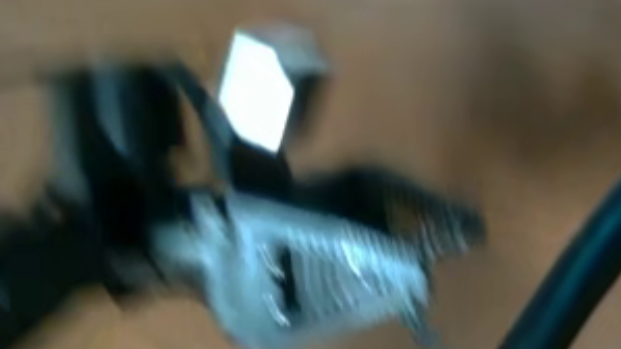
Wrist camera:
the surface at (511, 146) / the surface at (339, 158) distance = 0.204 metres
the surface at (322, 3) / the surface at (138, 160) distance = 0.482 metres
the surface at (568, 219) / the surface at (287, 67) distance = 0.241 metres
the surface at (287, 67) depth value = 0.307 metres
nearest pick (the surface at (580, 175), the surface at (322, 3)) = the surface at (580, 175)
